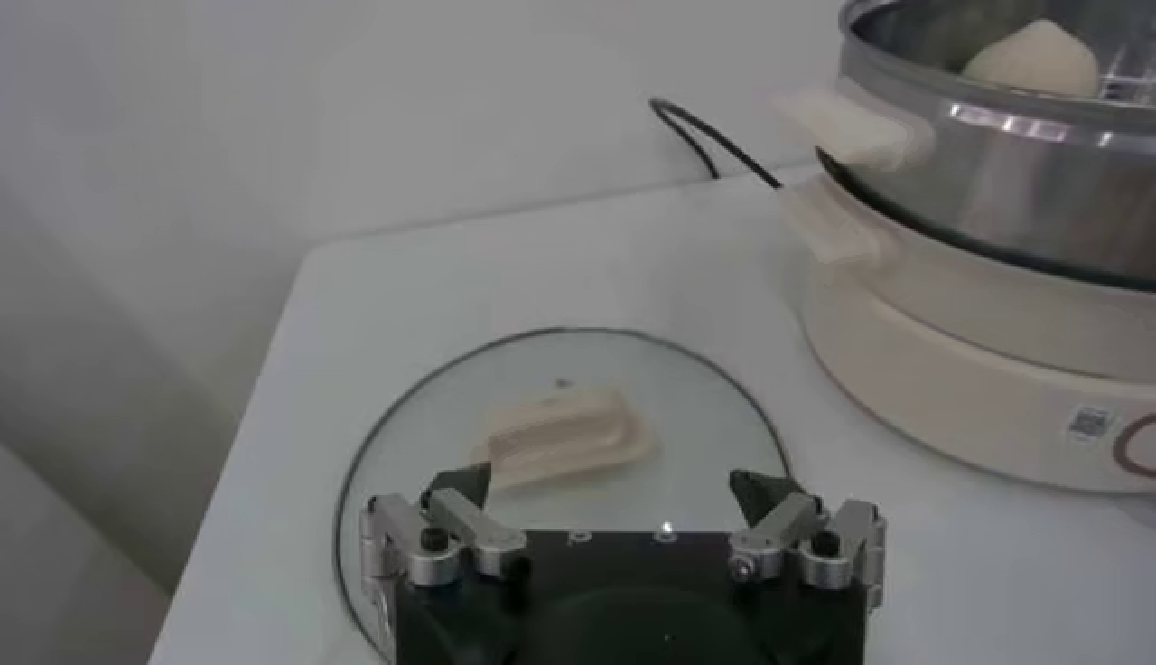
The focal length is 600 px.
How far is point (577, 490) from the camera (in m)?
0.36
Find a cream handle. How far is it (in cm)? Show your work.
Position in the image: (564, 434)
Endpoints: (472, 453), (640, 416)
Size in the image = √((640 - 472)² + (453 - 416)²) = 172 px
Physical size ≈ 10.2 cm
Distance from the camera = focal length × physical size / size in the image = 600 × 10.2 / 172 = 35.6 cm
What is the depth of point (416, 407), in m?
0.43
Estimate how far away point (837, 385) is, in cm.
42.1
